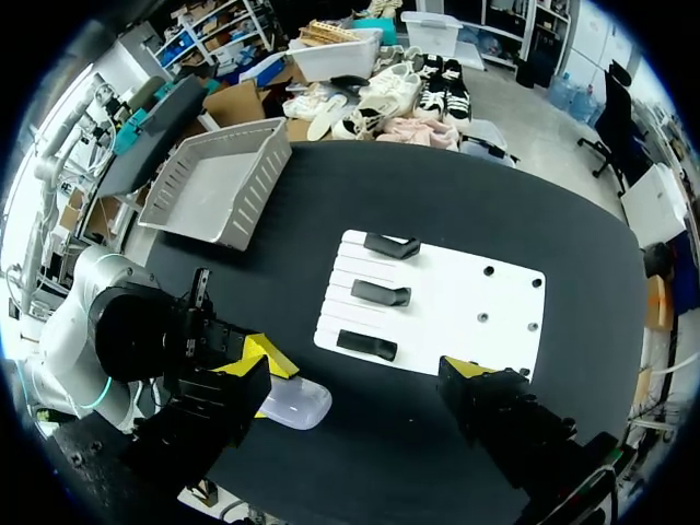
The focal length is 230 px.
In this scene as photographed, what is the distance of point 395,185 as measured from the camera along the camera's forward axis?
0.332m

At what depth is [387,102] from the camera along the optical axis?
0.620 metres

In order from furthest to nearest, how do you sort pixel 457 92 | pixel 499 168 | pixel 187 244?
pixel 457 92 → pixel 187 244 → pixel 499 168

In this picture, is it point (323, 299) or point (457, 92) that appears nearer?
point (323, 299)

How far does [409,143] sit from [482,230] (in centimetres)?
19.9

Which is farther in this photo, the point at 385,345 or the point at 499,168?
the point at 499,168

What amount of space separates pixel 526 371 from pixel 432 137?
612 mm

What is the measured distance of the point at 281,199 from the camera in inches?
14.33

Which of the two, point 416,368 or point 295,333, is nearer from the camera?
point 416,368

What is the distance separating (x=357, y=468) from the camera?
0.233 m

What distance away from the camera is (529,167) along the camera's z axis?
1093 millimetres

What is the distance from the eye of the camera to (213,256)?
1.187 feet

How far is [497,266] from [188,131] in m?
1.557

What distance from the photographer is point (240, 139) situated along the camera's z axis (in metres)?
0.382

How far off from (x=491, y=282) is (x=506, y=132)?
170.3 centimetres

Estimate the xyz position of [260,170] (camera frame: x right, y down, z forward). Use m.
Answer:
(-0.150, -0.167, 0.321)

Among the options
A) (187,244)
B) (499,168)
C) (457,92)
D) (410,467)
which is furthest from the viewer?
(457,92)

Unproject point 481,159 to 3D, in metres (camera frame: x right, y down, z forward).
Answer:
(0.220, -0.201, 0.321)

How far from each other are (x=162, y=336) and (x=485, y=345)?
13.34 inches

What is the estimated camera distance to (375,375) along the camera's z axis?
26.6 centimetres

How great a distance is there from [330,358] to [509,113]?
218.9 cm

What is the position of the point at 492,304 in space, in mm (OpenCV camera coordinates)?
(175, 38, 254)

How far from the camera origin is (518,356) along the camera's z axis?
0.754 ft
